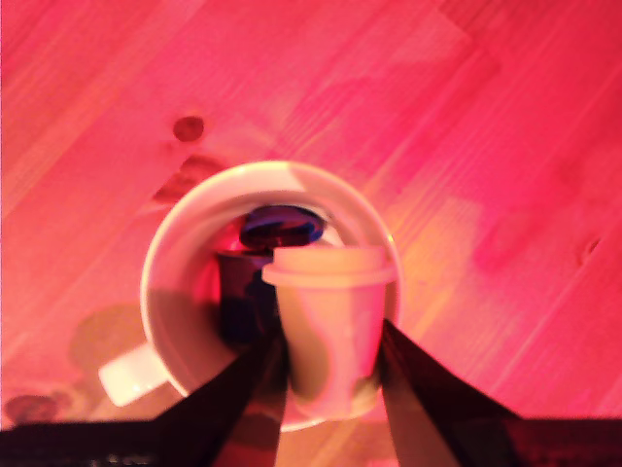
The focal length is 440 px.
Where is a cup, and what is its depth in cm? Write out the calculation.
Pixel: (331, 289)
Edges: (328, 247), (328, 418)
Apparent size = 418 - 247 = 171 px
Real size ≈ 4.3 cm
Depth = focal length × real size / apparent size = 440 × 4.3 / 171 = 11.1 cm
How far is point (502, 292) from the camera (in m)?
0.218
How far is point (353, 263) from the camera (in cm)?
10.4
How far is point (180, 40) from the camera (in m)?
0.221
